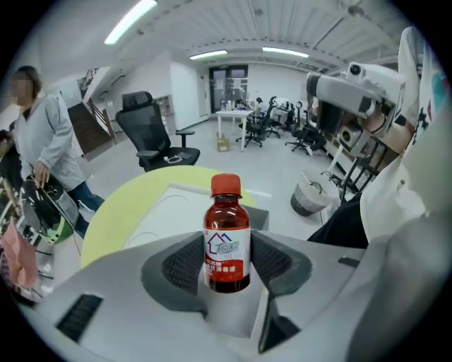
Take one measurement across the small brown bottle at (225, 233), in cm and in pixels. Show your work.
True size ~ 4.1 cm
Edges: (203, 233), (251, 233)
Size in pixels = 251 - 203 = 48 px
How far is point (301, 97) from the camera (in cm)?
316.4
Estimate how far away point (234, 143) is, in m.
2.413
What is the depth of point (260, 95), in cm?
367.3
